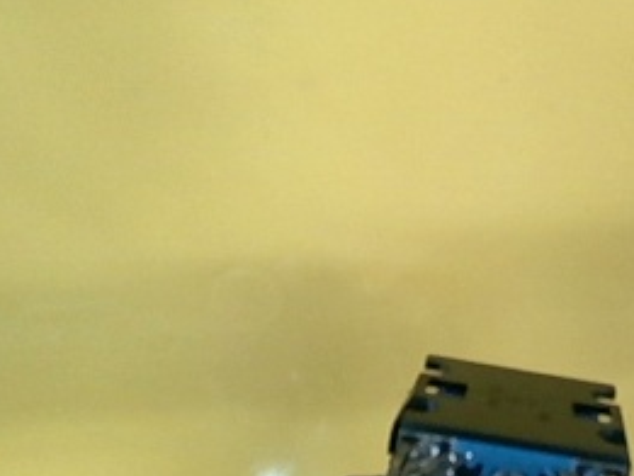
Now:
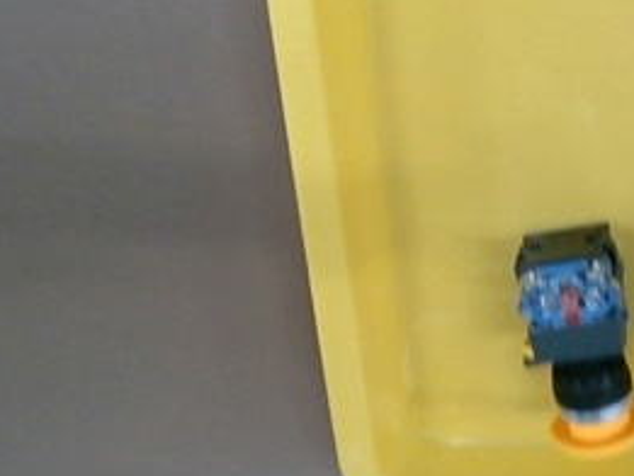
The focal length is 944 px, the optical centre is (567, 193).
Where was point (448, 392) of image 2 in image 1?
out of view
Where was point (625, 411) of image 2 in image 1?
out of view
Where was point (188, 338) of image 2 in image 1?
out of view
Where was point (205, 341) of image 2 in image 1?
out of view
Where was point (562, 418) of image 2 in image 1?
out of view
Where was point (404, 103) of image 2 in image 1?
out of view
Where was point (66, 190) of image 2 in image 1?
out of view
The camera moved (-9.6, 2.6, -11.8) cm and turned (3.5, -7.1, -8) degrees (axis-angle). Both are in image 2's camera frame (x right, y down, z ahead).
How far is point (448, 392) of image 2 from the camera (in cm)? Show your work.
In image 1: out of view, so can't triangulate
Estimated depth ~ 37.3 cm
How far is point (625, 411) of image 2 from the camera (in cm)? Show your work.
In image 1: out of view, so can't triangulate
Estimated depth ~ 33.8 cm
